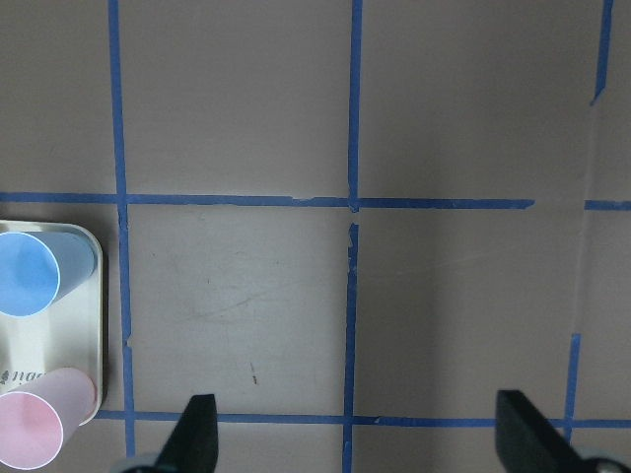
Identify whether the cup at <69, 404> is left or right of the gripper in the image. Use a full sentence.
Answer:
To line up with the cup at <69, 404>, the gripper must shift left.
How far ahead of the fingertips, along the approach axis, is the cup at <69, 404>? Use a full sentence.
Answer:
To be level with the cup at <69, 404>, the gripper must still advance 10.3 in.
